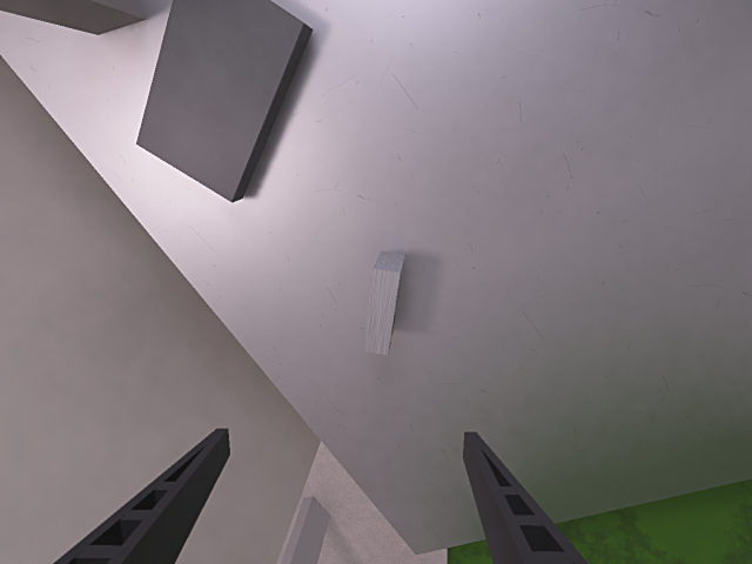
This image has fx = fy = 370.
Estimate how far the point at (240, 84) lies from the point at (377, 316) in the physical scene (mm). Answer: 229 mm
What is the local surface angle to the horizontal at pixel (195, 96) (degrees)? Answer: 0°
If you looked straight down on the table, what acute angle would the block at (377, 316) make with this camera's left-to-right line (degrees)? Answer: 84°
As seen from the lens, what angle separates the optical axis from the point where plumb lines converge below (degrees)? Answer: 25°
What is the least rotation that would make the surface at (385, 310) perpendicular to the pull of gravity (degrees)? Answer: 0°
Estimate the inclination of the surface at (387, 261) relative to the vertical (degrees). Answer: 0°
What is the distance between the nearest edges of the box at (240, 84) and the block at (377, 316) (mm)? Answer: 144 mm
